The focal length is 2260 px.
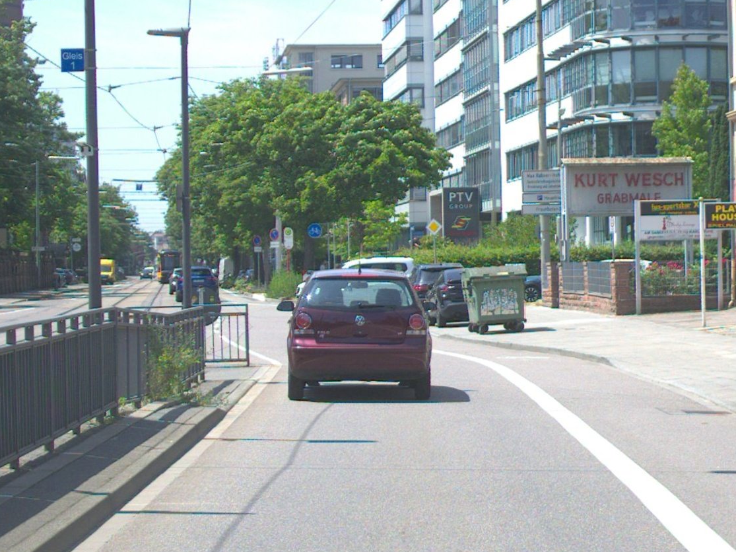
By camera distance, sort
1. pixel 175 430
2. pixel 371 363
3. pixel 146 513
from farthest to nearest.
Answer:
pixel 371 363 > pixel 175 430 > pixel 146 513

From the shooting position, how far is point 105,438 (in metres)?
17.4

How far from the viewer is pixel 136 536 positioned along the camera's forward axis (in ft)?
41.7

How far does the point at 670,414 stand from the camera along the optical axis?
904 inches

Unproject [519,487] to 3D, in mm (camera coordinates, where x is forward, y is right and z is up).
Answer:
(15348, 1034, -1431)

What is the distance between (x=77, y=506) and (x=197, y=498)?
5.36 ft

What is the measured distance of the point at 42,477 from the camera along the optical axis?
47.6 ft

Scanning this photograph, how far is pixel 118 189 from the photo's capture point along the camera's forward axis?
19779mm

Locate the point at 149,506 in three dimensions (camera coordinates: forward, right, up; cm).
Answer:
(1428, -137, -144)

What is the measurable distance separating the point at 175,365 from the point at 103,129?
3398mm

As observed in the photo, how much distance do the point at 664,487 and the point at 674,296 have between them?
42601mm

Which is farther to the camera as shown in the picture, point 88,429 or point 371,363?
point 371,363

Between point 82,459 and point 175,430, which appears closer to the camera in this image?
point 82,459

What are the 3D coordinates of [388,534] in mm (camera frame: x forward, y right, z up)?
(12769, 116, -1449)

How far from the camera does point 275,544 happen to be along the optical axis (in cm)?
1235

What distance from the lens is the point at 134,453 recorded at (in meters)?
16.6

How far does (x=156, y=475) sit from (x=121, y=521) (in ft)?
6.66

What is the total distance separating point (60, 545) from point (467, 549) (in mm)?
2170

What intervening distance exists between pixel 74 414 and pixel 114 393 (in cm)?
230

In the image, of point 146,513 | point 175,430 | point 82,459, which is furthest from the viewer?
point 175,430

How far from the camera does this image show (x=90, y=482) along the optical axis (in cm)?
1451

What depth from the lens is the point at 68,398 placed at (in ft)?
52.8
